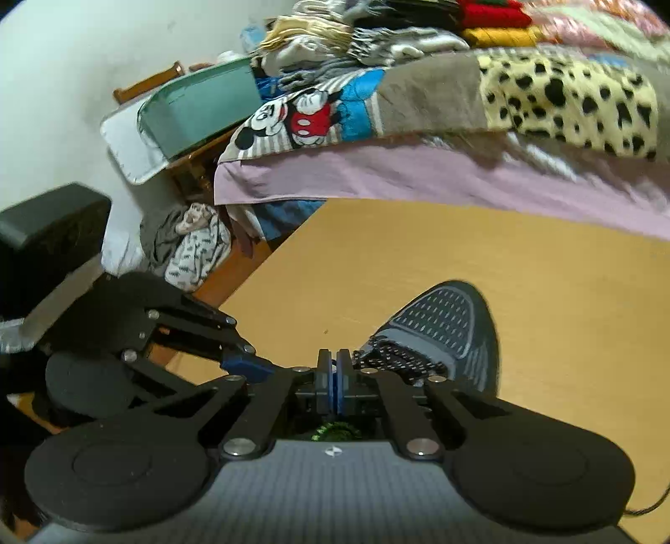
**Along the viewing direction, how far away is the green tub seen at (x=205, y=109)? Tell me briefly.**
I'd estimate 104.6 cm.

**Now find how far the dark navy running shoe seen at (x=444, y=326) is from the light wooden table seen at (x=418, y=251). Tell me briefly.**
~17.7 cm

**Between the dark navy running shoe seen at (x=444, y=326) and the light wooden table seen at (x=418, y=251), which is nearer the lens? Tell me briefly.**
The dark navy running shoe sits closer.

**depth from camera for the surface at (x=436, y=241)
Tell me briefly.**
The surface at (x=436, y=241) sits about 37.3 cm away.

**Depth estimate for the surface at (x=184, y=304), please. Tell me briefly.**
18.4 cm from the camera.

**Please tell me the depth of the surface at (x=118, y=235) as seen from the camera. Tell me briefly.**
Looks like 112.8 cm.

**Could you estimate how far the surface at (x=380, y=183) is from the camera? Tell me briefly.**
I'd say 53.0 cm.

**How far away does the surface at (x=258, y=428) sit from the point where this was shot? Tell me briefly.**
6.4 cm.

